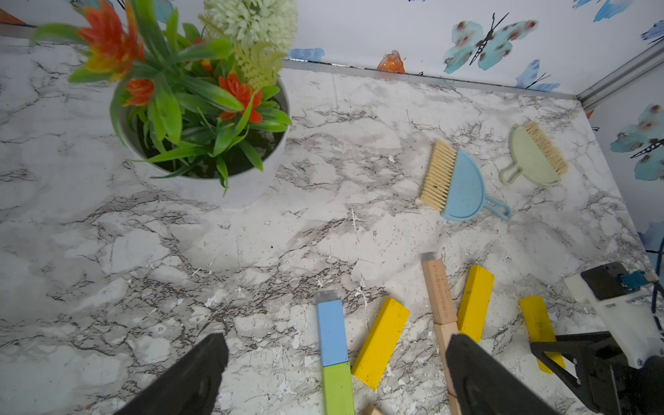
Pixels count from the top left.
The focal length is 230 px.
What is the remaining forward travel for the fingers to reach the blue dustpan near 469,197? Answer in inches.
10.9 inches
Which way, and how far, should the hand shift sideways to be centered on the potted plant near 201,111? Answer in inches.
3.0 inches left
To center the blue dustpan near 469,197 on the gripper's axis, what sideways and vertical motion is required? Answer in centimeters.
21.4 centimeters right, 6.1 centimeters down
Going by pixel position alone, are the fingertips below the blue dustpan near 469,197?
yes
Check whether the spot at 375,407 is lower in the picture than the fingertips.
yes
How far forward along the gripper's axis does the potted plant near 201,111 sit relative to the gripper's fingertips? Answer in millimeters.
79 millimeters
